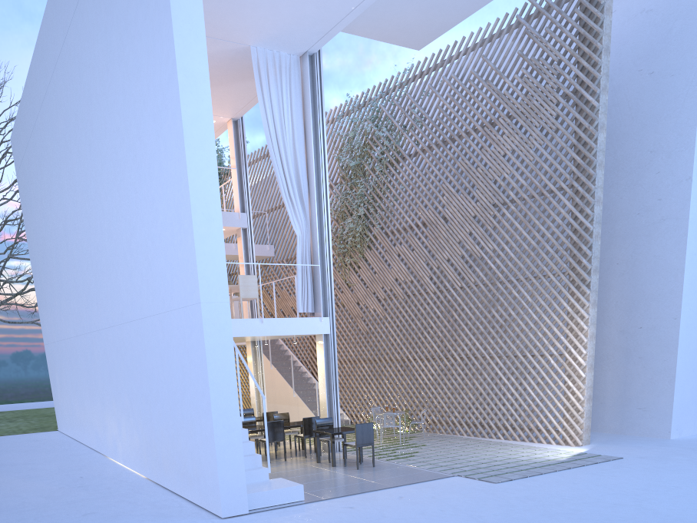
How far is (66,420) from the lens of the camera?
942cm

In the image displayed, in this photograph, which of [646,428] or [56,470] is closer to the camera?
[56,470]

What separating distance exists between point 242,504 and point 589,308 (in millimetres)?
4060

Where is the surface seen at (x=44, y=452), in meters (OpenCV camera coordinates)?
(-3.85, 2.25, 7.70)

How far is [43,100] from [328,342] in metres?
4.17

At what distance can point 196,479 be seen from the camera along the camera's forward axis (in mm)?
4350

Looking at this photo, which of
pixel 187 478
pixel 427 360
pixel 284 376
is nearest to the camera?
pixel 187 478

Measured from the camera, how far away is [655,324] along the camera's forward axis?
6.84 meters

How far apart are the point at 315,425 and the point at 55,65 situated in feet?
14.0

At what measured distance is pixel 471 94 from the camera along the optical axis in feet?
25.5

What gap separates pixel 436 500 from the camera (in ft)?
13.8

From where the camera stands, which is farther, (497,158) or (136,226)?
(497,158)

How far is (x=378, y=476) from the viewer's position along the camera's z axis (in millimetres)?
5127

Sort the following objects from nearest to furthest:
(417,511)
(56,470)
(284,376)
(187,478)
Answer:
1. (417,511)
2. (187,478)
3. (56,470)
4. (284,376)

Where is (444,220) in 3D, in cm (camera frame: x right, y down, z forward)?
(112, -42, 815)

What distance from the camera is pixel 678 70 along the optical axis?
7096 millimetres

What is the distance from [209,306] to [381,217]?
5040mm

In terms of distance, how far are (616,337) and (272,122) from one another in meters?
4.18

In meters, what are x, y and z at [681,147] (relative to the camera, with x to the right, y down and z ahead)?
(3.17, -0.99, 6.94)

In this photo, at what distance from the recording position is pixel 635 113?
743 cm

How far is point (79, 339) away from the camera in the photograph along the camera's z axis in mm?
7770

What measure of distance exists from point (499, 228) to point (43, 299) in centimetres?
673

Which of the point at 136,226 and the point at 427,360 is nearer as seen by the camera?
the point at 136,226
